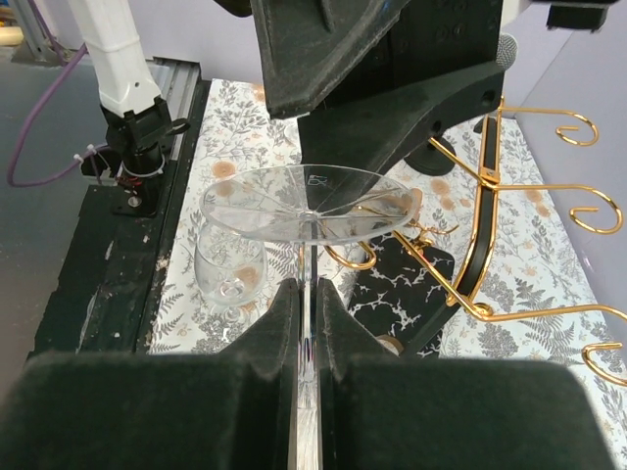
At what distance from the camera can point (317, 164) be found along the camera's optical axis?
0.153m

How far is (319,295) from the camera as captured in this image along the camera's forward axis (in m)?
0.122

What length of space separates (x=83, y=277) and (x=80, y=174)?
194 mm

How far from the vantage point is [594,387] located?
0.560m

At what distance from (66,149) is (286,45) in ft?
2.198

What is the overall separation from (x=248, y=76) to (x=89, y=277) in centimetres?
54.7

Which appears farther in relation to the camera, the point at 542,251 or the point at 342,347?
the point at 542,251

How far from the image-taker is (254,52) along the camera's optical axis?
31.46 inches

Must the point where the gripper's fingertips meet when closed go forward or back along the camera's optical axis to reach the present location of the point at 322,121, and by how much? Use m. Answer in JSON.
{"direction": "forward", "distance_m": 0.023}

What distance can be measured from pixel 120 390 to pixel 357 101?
168 mm

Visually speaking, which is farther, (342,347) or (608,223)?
(608,223)

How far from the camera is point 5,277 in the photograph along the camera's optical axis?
510mm

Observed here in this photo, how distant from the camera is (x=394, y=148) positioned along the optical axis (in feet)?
0.501

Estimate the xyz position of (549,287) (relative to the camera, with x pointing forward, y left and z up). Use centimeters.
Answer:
(64.7, -39.9, -8.2)

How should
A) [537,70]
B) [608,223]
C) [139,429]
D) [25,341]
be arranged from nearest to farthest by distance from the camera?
1. [139,429]
2. [25,341]
3. [608,223]
4. [537,70]

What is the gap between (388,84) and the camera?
181mm

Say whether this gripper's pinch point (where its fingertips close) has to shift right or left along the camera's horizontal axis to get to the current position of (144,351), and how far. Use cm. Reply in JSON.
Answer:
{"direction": "left", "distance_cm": 21.6}

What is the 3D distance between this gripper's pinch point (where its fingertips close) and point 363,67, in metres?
0.106

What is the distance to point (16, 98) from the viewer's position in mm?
689

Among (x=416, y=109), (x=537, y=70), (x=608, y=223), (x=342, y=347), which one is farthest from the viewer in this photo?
(x=537, y=70)

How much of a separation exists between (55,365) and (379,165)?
0.130m

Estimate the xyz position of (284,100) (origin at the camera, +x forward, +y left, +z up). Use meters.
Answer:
(0.107, 0.008, 0.039)

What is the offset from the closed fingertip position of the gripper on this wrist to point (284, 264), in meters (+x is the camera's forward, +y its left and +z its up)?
(0.439, 0.043, -0.020)

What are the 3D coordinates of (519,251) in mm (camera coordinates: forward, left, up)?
(681, -366, -21)

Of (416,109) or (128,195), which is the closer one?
(416,109)

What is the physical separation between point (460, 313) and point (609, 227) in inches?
12.53

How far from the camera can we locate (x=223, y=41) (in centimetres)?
78.1
